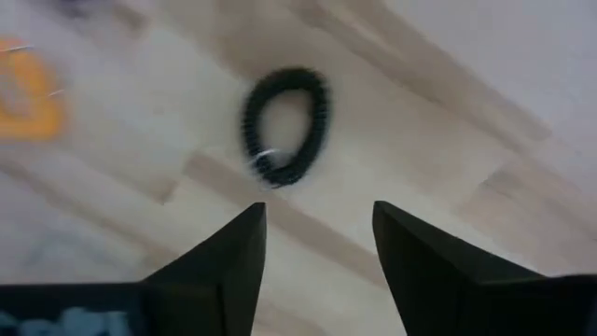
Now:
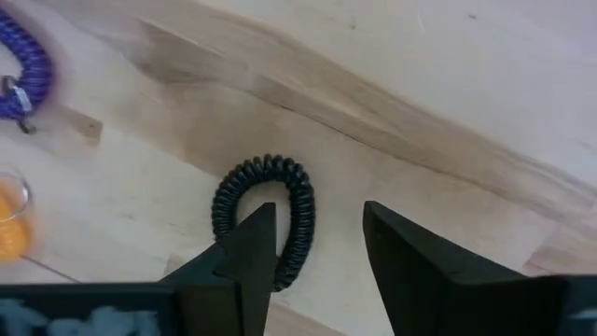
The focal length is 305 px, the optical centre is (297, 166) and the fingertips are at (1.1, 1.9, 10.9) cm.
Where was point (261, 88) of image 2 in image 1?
[299, 5]
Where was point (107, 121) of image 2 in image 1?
[155, 18]
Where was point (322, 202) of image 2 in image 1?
[337, 113]
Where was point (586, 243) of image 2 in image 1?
[533, 172]
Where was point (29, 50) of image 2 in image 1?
out of view
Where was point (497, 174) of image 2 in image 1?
[473, 104]
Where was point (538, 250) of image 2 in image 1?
[495, 173]
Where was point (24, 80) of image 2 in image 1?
out of view
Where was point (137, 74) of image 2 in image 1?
out of view
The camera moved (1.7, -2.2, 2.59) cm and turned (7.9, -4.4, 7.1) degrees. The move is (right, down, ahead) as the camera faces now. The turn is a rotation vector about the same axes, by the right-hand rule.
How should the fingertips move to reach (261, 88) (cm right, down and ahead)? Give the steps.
In image 1: (299, 5)
Lens distortion: small
Corrected for the turn = (299, 5) rotated by (-7.9, 4.4, -7.1) degrees = (305, 55)
Disparity in x = 305 - 261 = 44 px
Pixels from centre = 305 - 297 = 8 px
Depth = (focal length * move right - pixels from centre * move ahead) / disparity = (305 * 1.7 - 8 * 2.59) / 44 = (518.5 - 20.72) / 44 = 497.78 / 44 = 11.3 cm
Right of the camera = (x - centre x) * depth / focal length = (261 - 297) * 11.3 / 305 = -1.3 cm
Down from the camera = (y - centre y) * depth / focal length = (88 - 166) * 11.3 / 305 = -2.9 cm
From the fingertips = (right, down, depth) - fingertips = (-1.3, -2.9, 11.3) - (1.1, 1.9, 10.9) = (-2.4, -4.8, 0.4) cm
Between the fingers? no
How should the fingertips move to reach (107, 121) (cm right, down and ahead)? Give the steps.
In image 1: (155, 18)
Lens distortion: small
Corrected for the turn = (155, 18) rotated by (-7.9, 4.4, -7.1) degrees = (176, 86)
Disparity in x = 176 - 107 = 69 px
Pixels from centre = 176 - 297 = -121 px
Depth = (focal length * move right - pixels from centre * move ahead) / disparity = (305 * 1.7 - (-121) * 2.59) / 69 = (518.5 - (-313.39)) / 69 = 831.89 / 69 = 12.1 cm
Right of the camera = (x - centre x) * depth / focal length = (107 - 297) * 12.1 / 305 = -7.5 cm
Down from the camera = (y - centre y) * depth / focal length = (121 - 166) * 12.1 / 305 = -1.8 cm
From the fingertips = (right, down, depth) - fingertips = (-7.5, -1.8, 12.1) - (1.1, 1.9, 10.9) = (-8.6, -3.7, 1.2) cm
Between the fingers? no
